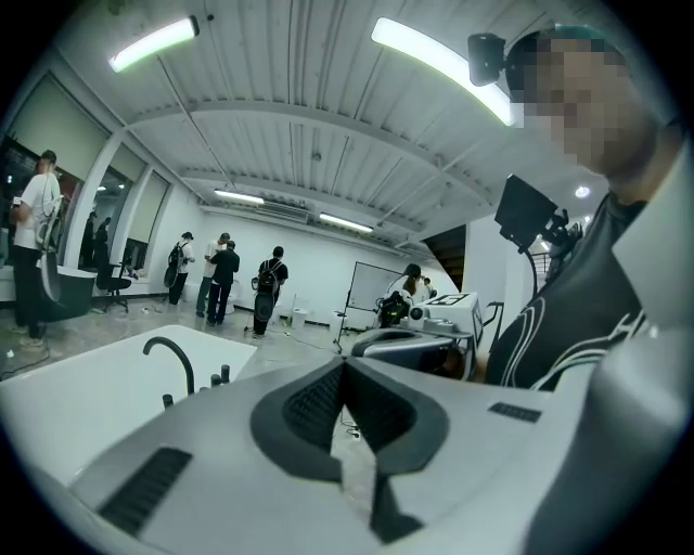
The z-distance from the camera to the spot at pixel (209, 189) is 2.9 m.
The z-distance from the camera to the spot at pixel (257, 245) is 4.0 m.
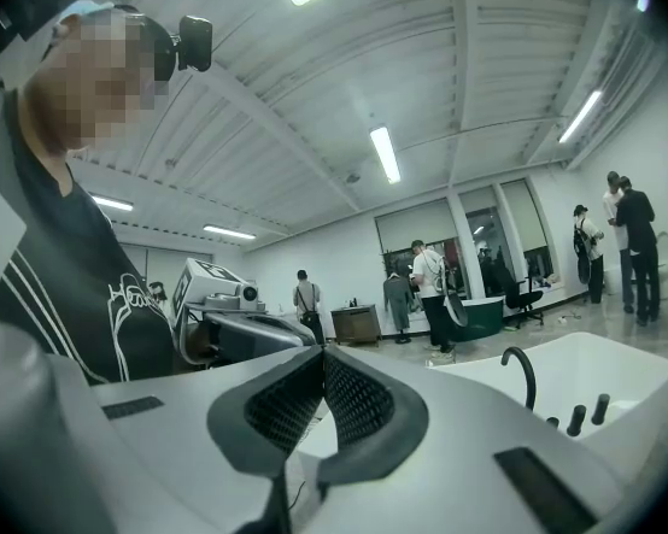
The z-distance from the camera to the spot at pixel (270, 216) is 3.5 m.
The z-distance from the camera to the spot at pixel (286, 233) is 4.1 m.
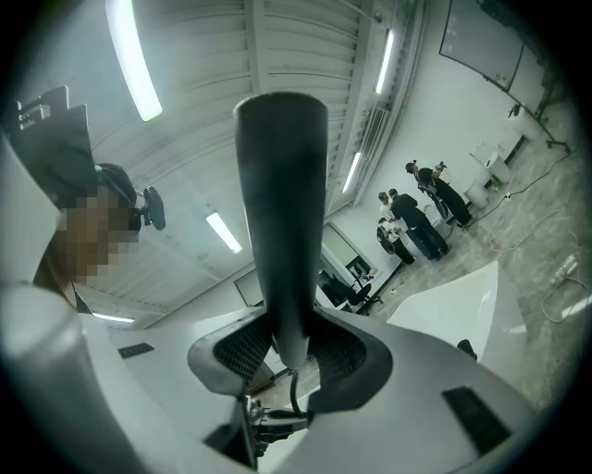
The z-distance from the camera to the spot at pixel (174, 170) is 1.2 m.
The z-distance from the camera to the spot at pixel (188, 308) is 2.8 m.
